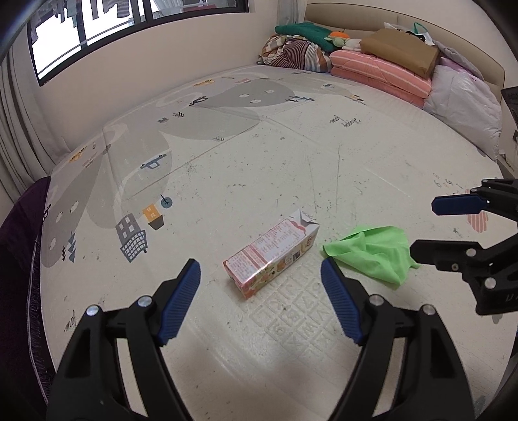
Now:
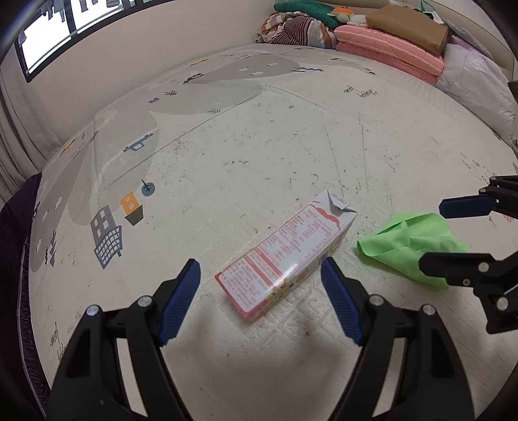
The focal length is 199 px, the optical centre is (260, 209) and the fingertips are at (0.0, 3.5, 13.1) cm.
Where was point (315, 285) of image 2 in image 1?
[291, 275]
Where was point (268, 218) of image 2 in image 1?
[259, 228]
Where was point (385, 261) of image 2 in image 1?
[343, 260]
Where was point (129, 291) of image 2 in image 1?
[154, 279]
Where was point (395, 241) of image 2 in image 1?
[352, 246]
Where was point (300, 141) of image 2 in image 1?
[287, 169]
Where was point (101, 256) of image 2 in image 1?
[128, 252]
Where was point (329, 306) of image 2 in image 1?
[301, 291]
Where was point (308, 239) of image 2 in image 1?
[283, 241]
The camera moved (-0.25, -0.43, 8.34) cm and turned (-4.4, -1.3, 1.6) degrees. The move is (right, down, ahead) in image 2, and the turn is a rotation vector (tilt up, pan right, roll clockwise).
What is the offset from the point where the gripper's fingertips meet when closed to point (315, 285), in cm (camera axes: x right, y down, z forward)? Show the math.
Match in image 1: (291, 275)
Lens distortion: too large to triangulate
Depth ≈ 16.8 cm
Right of the camera ≈ 5.0 cm
Down from the camera ≈ 7.0 cm
From the fingertips = (right, down, depth) − fingertips = (5.0, 7.0, 16.8) − (0.0, 3.5, 13.1) = (5.0, 3.5, 3.7) cm
If I closed now, would that point be between the fingertips? no
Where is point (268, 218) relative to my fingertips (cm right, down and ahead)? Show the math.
Match in image 1: (259, 228)
Lens distortion: small
With the camera's turn undone = (259, 228) rotated by (4.4, 1.3, -1.6) degrees = (264, 213)
Disparity in y = 213 − 218 = -5 px, too small to triangulate
Depth ≈ 21.3 cm
Right of the camera = (x − centre x) × depth / focal length = (268 − 260) × 21.3 / 199 = 0.9 cm
Down from the camera = (y − centre y) × depth / focal length = (218 − 209) × 21.3 / 199 = 1.0 cm
From the fingertips = (right, down, depth) − fingertips = (0.9, 1.0, 21.3) − (0.0, 3.5, 13.1) = (0.9, -2.5, 8.2) cm
If I closed now, would that point be between the fingertips? no
